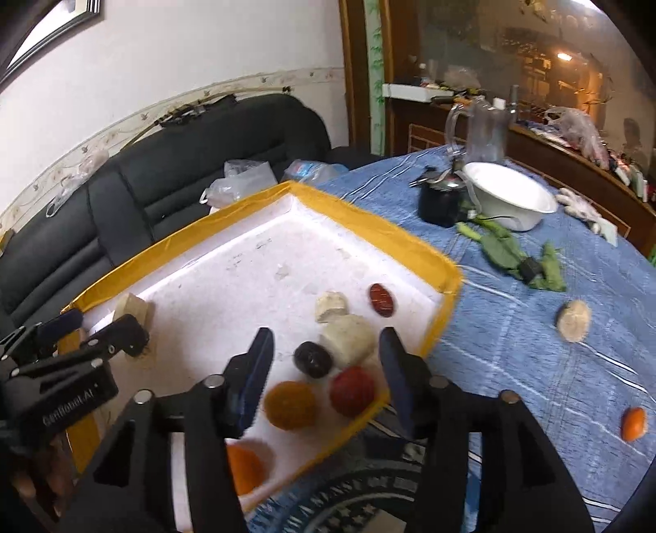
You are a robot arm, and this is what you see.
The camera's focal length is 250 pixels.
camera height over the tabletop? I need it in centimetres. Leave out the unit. 16.9
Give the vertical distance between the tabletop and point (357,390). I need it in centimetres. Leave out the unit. 2.4
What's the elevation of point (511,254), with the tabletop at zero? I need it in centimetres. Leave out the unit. 2.3
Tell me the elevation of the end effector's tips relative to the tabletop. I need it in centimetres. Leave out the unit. 5.1
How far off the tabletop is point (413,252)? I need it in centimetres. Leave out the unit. 3.0
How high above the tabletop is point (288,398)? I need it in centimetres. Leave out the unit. 2.6
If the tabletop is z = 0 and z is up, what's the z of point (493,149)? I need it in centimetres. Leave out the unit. 7.5
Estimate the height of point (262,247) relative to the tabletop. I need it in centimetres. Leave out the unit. 0.0
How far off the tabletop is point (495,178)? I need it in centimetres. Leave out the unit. 4.3
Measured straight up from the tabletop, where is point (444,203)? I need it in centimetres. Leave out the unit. 3.3
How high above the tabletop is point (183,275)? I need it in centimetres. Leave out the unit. 0.0
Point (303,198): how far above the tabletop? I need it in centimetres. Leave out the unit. 2.4
